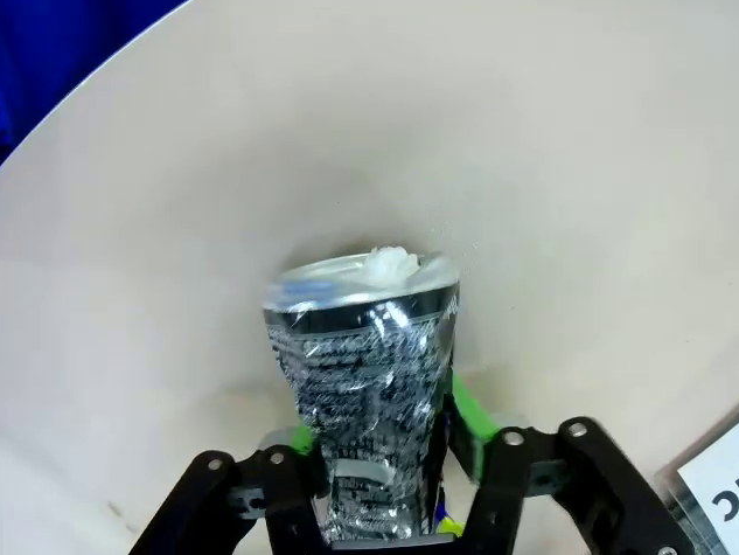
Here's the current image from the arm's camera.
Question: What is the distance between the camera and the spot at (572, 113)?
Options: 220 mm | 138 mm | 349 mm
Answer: 138 mm

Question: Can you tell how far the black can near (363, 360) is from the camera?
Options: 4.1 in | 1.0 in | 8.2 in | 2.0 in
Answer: 4.1 in

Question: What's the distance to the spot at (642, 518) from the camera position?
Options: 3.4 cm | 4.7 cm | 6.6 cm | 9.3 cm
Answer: 6.6 cm

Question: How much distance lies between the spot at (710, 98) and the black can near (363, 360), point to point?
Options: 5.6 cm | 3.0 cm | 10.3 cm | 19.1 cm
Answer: 19.1 cm

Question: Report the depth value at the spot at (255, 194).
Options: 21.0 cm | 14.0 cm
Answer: 14.0 cm

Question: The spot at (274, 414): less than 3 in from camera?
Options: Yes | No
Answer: No

